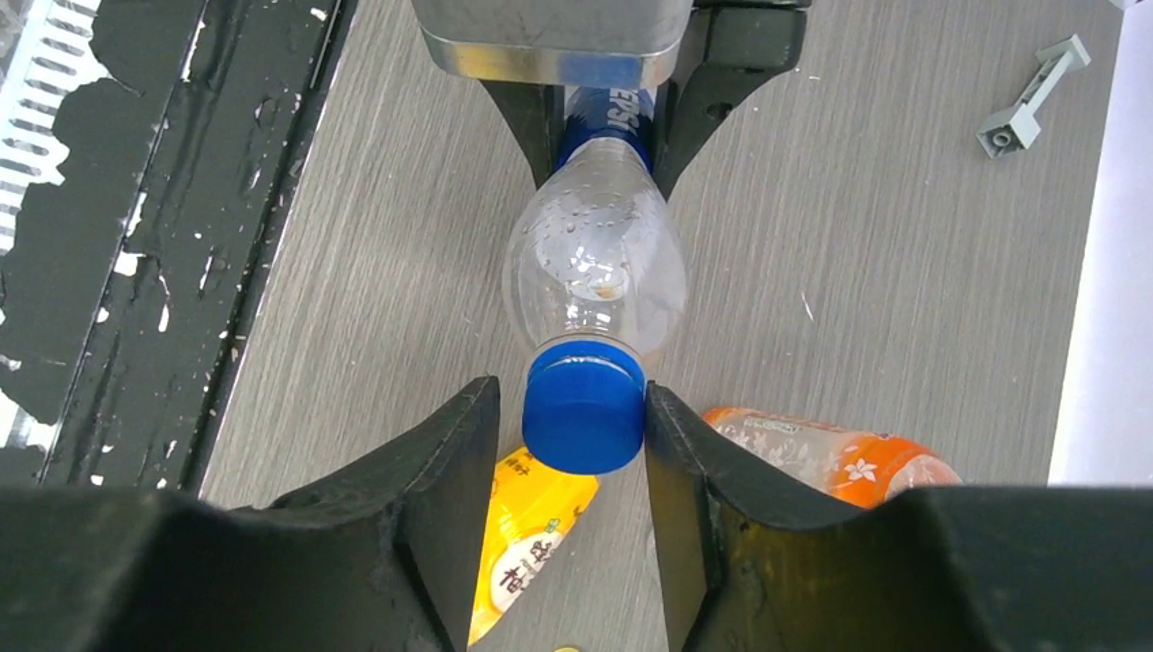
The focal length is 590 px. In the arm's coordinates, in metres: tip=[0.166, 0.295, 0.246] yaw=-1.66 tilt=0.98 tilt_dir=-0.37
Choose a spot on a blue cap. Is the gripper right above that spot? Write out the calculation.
Blue cap: at (582, 424)
Going straight down, the gripper lands at: (567, 394)
Offset right in the picture: about 0.000 m
Offset up in the picture: about -0.006 m
Picture right, in the arm's axes = (cos(yaw), sin(yaw)) = (cos(-1.66), sin(-1.66)) = (-0.089, -0.996)
Picture up, in the arm's axes = (-sin(yaw), cos(yaw)) = (0.996, -0.089)
Move = offset right * picture right + offset up * picture up = 0.000 * (-0.089, -0.996) + (-0.006) * (0.996, -0.089) = (-0.006, 0.001) m
New position = tip + move = (0.166, 0.295) + (-0.006, 0.001) = (0.160, 0.296) m
Length of the move = sqrt((-0.006)^2 + 0.001^2) = 0.006 m
Lined up (within 0.02 m)? 0.006 < 0.02, so yes
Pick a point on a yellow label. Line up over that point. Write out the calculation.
Yellow label: at (541, 496)
Going straight down, the gripper lands at: (567, 394)
Offset right in the picture: about 0.054 m, ignoring height (the point only appears left of the landing spot because of the viewpoint)
Offset up in the picture: about -0.069 m
Picture right, in the arm's axes = (cos(yaw), sin(yaw)) = (cos(-1.66), sin(-1.66)) = (-0.089, -0.996)
Picture up, in the arm's axes = (-sin(yaw), cos(yaw)) = (0.996, -0.089)
Move = offset right * picture right + offset up * picture up = 0.054 * (-0.089, -0.996) + (-0.069) * (0.996, -0.089) = (-0.074, -0.048) m
New position = tip + move = (0.166, 0.295) + (-0.074, -0.048) = (0.092, 0.247) m
Length of the move = sqrt((-0.074)^2 + (-0.048)^2) = 0.088 m
Lined up to begin with (within 0.02 m)? 0.088 >= 0.02, so no
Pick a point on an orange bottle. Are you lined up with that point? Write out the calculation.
Orange bottle: at (862, 465)
Going straight down, the gripper lands at: (567, 394)
Offset right in the picture: about 0.173 m
Offset up in the picture: about -0.041 m
Picture right, in the arm's axes = (cos(yaw), sin(yaw)) = (cos(-1.66), sin(-1.66)) = (-0.089, -0.996)
Picture up, in the arm's axes = (-sin(yaw), cos(yaw)) = (0.996, -0.089)
Move = offset right * picture right + offset up * picture up = 0.173 * (-0.089, -0.996) + (-0.041) * (0.996, -0.089) = (-0.056, -0.169) m
New position = tip + move = (0.166, 0.295) + (-0.056, -0.169) = (0.110, 0.126) m
Length of the move = sqrt((-0.056)^2 + (-0.169)^2) = 0.178 m
Lined up (within 0.02 m)? 0.178 >= 0.02, so no
